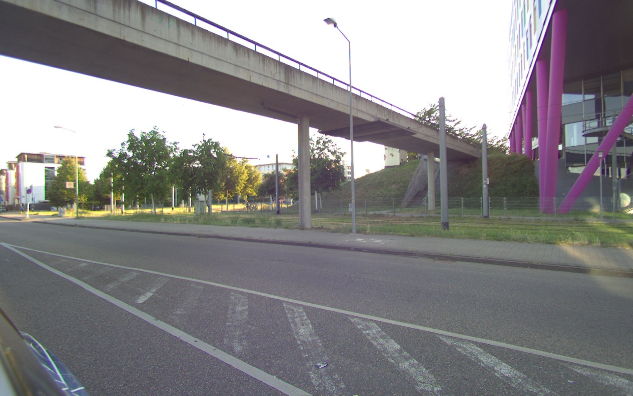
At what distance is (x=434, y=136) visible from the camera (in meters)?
27.4

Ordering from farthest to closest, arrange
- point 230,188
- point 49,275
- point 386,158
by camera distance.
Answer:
point 230,188 > point 386,158 > point 49,275

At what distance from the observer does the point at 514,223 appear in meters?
19.7

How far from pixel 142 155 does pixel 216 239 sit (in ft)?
57.4

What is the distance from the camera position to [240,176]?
178 feet

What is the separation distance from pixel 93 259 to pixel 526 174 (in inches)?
1424

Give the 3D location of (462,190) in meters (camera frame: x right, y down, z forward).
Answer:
(15.83, -0.60, 34.60)

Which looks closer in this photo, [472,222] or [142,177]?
[472,222]

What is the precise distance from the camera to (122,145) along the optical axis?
27.4 m

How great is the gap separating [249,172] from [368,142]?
38.3 m

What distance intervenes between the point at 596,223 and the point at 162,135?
31755 millimetres

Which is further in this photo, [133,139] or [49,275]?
[133,139]

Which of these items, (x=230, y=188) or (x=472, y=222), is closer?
(x=472, y=222)

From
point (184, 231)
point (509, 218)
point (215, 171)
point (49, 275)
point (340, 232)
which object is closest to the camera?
point (49, 275)

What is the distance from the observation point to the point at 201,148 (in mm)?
23477

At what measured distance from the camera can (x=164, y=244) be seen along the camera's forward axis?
12.4 m

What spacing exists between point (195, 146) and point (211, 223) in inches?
237

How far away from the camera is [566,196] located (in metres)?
24.6

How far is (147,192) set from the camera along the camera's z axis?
26571 millimetres

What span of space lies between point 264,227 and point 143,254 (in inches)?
344

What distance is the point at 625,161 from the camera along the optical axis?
27808 mm

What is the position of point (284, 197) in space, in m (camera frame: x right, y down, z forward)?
(-3.42, 0.07, 41.93)

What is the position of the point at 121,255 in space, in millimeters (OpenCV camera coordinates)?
(-5593, 1661, 9666)
